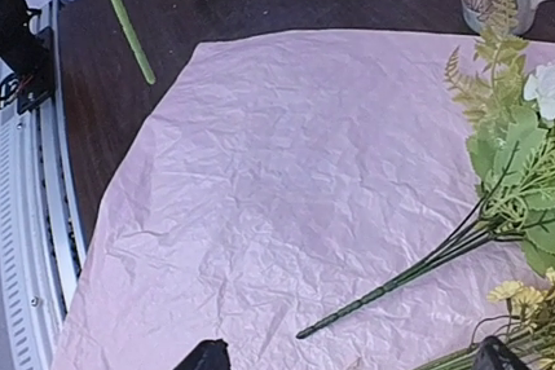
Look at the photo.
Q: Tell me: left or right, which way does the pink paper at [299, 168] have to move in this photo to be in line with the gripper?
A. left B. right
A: B
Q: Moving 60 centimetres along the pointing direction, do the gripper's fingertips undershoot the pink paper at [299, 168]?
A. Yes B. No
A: B
